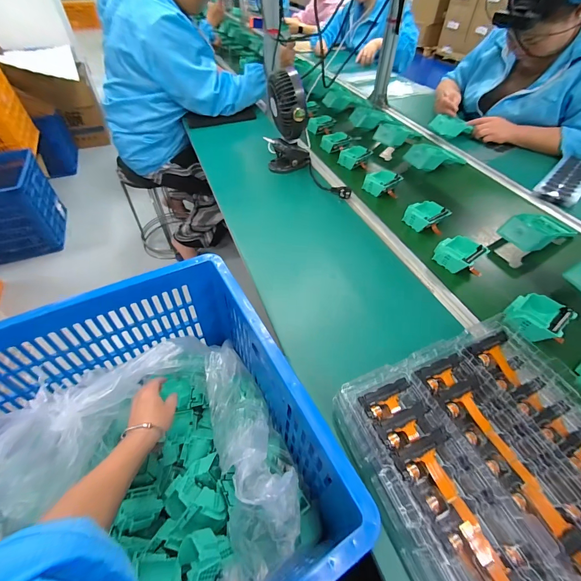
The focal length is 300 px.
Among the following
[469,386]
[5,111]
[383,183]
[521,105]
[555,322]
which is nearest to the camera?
[469,386]

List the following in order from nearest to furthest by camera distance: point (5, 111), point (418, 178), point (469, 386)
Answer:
point (469, 386) → point (418, 178) → point (5, 111)

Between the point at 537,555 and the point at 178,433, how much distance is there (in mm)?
580

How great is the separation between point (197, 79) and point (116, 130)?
42.6cm

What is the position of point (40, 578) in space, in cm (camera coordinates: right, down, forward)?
(-19.7, 22.7, 23.9)

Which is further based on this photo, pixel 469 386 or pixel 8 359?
pixel 8 359

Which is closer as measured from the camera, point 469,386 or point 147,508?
point 469,386

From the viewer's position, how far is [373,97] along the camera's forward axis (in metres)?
1.335

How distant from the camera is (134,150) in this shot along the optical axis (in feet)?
4.057

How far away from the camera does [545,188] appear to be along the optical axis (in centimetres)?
84.3

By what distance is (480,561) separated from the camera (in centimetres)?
28.8

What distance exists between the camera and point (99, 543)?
27.7 centimetres

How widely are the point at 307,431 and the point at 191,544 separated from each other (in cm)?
25.0

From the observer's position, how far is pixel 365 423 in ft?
1.171

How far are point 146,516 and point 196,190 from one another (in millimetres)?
1294

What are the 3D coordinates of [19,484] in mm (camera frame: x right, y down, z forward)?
(-443, 317, 497)

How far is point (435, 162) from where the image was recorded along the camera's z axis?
91.3 centimetres

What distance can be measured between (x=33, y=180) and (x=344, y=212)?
6.125ft

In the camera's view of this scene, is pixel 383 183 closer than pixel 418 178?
Yes

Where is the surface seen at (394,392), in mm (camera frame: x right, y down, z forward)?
(127, 125, 373)

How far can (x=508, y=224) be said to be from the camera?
694 mm

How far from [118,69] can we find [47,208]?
3.495ft

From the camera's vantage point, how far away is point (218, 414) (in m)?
0.540
